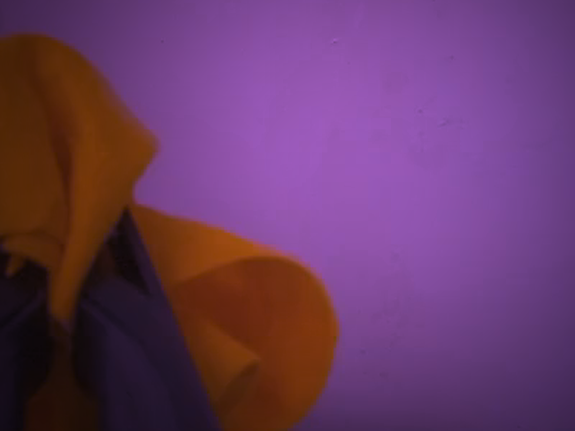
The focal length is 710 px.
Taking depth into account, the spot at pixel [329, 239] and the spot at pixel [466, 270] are 10 cm apart.
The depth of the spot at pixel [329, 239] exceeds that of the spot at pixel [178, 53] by 10 cm.
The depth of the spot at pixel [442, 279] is 57 cm.
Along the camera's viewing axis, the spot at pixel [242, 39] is 44 cm out.
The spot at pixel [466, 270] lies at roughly 57 cm from the camera.
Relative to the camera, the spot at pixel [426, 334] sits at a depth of 61 cm.
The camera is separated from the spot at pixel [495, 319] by 60 cm.
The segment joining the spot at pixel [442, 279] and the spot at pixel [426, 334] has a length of 6 cm.
